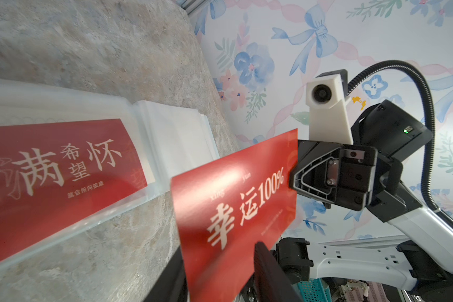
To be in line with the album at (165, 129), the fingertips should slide 10 cm left.
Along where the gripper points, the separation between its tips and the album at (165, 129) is 23 cm.
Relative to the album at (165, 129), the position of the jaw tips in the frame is lower.
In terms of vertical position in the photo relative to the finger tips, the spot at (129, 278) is further down.
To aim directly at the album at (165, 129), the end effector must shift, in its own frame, down.
